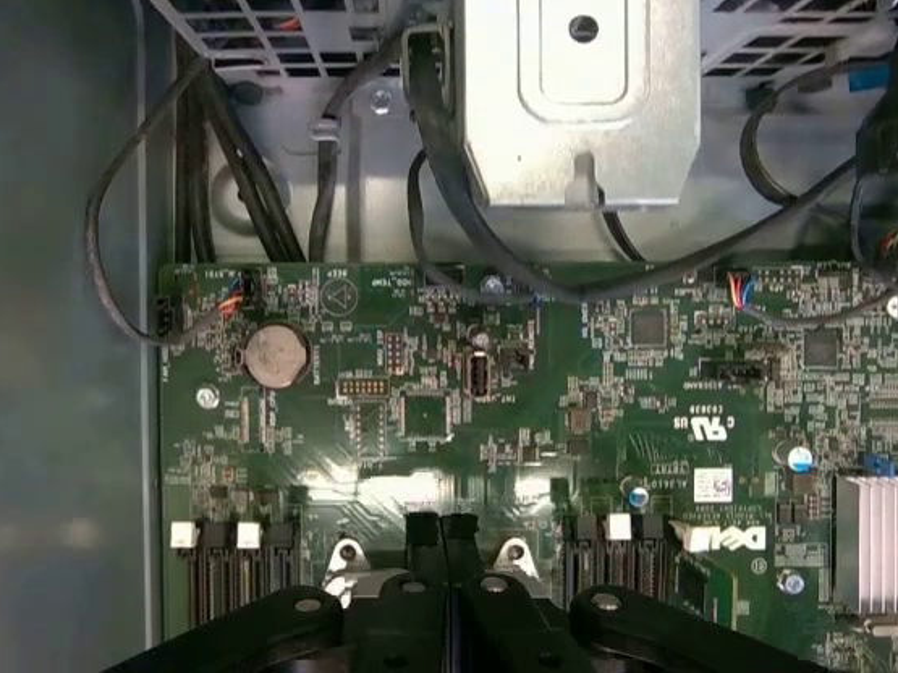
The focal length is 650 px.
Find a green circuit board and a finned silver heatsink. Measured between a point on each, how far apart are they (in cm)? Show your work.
Green circuit board: pixel (544, 418), depth ≈ 21.3 cm
Finned silver heatsink: pixel (882, 512), depth ≈ 20.5 cm
Gap across the image ≈ 11.2 cm
Depth gap = 21.3 - 20.5 = 0.8 cm
Straight-line distance = √(gap across the image² + depth gap²) = √(11.2² + 0.8²) = 11.2 cm
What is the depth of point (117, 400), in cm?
18.9
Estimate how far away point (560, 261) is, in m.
0.225
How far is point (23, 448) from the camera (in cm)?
14.2
